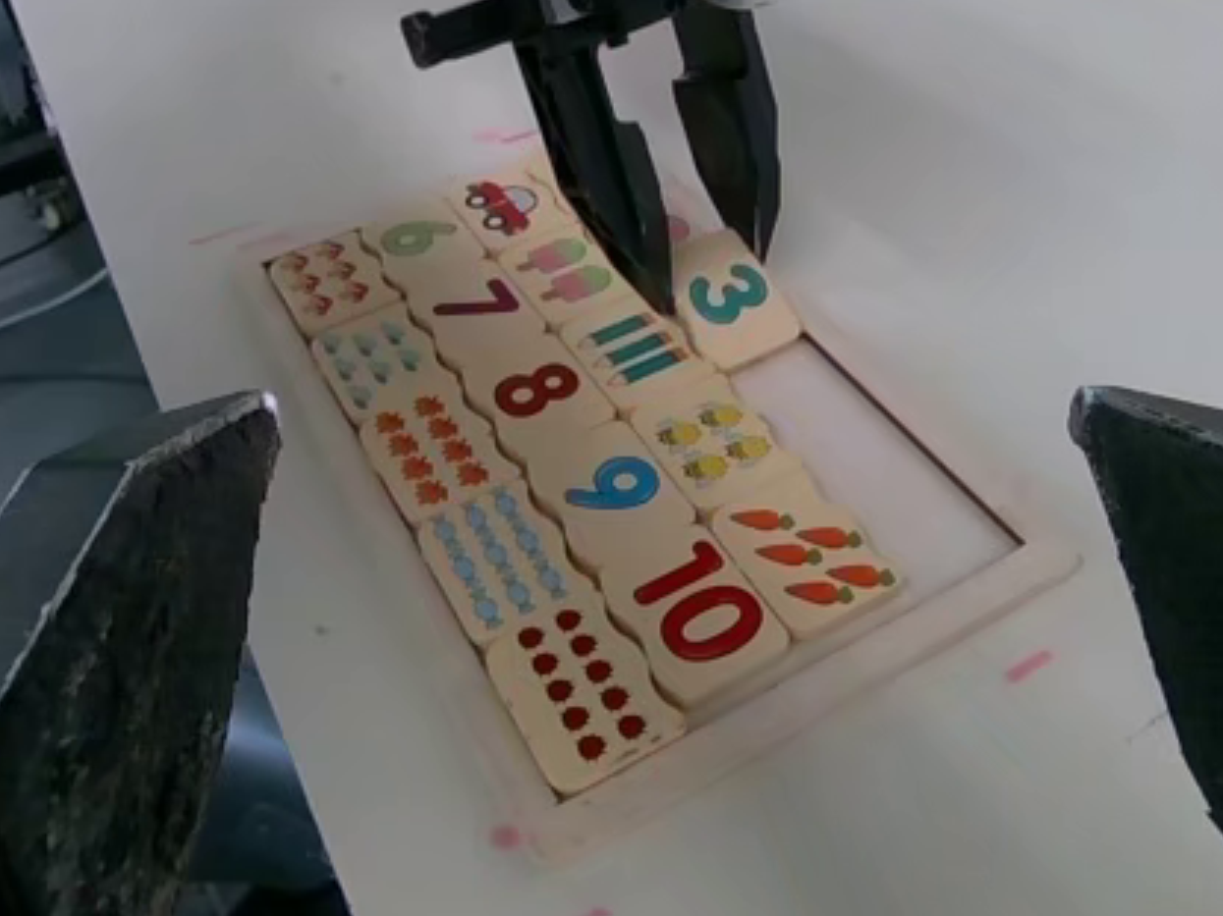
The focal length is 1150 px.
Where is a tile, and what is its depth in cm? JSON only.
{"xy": [570, 673], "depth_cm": 22.8}
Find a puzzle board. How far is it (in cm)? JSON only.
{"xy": [661, 511], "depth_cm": 25.5}
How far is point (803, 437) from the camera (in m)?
0.270
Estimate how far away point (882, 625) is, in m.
0.233
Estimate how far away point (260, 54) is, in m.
0.427
